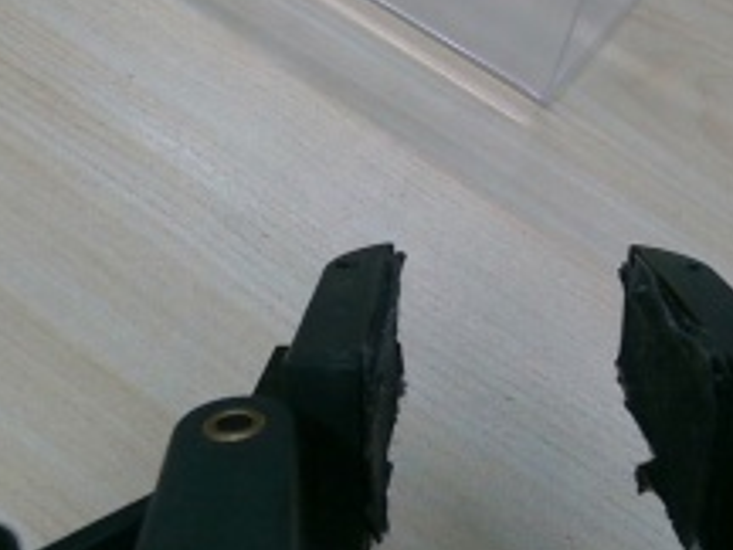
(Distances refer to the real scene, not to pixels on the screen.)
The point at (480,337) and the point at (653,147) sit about 0.071 m from each other.
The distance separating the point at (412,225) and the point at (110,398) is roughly 0.071 m.
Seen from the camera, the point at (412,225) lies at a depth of 0.167 m.
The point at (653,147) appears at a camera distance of 0.180 m.
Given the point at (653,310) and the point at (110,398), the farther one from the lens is the point at (110,398).
